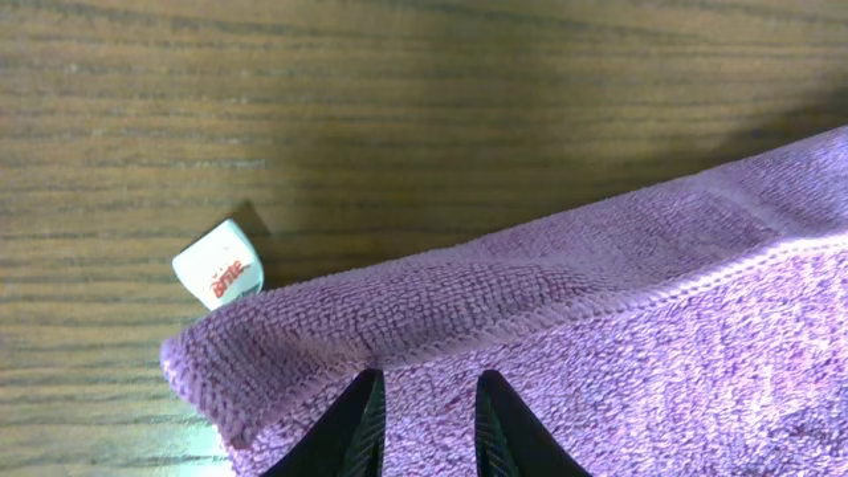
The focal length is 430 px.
Prompt: If the robot picked up the purple cloth located at column 640, row 369, would it need to carry it left or right to reach the white tag?
Response: Left

Prompt: Is a 40 mm forward movement of the gripper going to undershoot the white tag with the fingertips?
Response: No

Prompt: To get to the purple cloth located at column 640, row 369, what vertical direction in the photo does the white tag need to move in?
Response: Down

